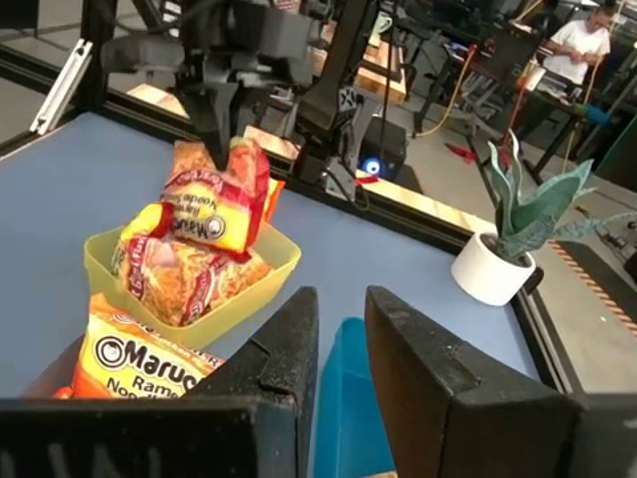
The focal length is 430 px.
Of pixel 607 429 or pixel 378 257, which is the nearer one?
pixel 607 429

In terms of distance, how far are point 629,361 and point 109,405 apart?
2.914m

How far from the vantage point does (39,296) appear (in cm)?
38.1

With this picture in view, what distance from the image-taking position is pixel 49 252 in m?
0.424

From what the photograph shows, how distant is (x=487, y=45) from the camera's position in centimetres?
355.4

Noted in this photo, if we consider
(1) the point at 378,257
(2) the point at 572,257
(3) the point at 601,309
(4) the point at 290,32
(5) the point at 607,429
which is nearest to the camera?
(5) the point at 607,429

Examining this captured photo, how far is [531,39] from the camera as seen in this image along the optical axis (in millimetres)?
3478

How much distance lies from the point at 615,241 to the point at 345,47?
3967mm

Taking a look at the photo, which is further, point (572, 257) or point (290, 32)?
point (572, 257)

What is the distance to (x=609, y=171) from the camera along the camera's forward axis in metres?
4.339

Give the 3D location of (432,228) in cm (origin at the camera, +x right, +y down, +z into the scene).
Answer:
(19.7, -1.9, 75.4)

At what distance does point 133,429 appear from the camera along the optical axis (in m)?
0.034

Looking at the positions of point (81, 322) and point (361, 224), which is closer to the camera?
point (81, 322)

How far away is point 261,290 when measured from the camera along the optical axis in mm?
431

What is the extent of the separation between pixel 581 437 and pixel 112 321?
275mm

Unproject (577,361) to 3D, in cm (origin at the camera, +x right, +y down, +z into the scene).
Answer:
(128.5, 60.7, 215.9)

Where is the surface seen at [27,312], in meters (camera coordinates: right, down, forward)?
(-0.250, 0.063, 0.364)

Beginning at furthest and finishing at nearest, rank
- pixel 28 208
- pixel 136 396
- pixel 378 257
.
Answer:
1. pixel 378 257
2. pixel 28 208
3. pixel 136 396

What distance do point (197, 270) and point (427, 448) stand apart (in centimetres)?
27.9

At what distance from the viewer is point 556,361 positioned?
56.8cm

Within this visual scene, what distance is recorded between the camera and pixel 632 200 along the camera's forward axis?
14.197ft

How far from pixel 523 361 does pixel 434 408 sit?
576 millimetres

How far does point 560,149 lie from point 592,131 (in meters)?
0.330
